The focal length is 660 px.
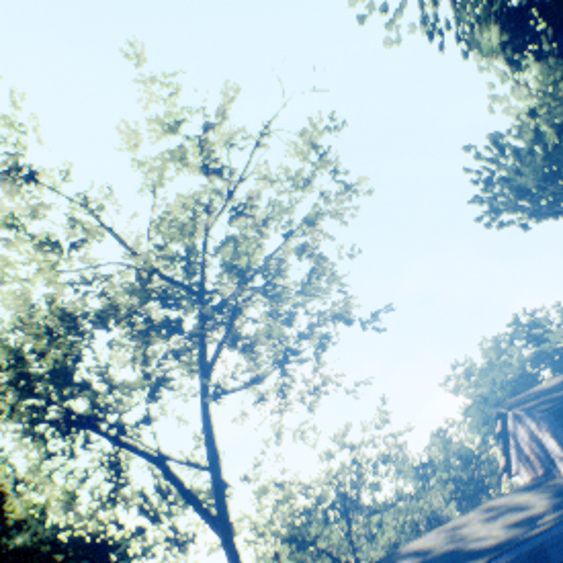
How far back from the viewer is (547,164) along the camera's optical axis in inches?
884

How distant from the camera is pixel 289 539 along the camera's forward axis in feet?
187

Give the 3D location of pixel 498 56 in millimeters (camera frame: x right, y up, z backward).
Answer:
(7019, 7198, -20358)

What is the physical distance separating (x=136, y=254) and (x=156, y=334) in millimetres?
5173

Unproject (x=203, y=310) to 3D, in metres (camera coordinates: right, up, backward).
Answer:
(-3.15, -1.35, -30.31)

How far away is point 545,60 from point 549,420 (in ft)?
42.9

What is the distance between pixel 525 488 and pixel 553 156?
44.7 feet

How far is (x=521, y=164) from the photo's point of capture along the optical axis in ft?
78.1

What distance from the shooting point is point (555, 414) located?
2256 cm

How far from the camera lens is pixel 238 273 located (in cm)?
3090

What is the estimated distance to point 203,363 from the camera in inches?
1227

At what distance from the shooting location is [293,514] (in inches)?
2265

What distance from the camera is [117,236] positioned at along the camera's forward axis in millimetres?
29055

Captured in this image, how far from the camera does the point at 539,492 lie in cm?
2398

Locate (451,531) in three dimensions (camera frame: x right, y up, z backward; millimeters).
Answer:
(6820, -9998, -24885)
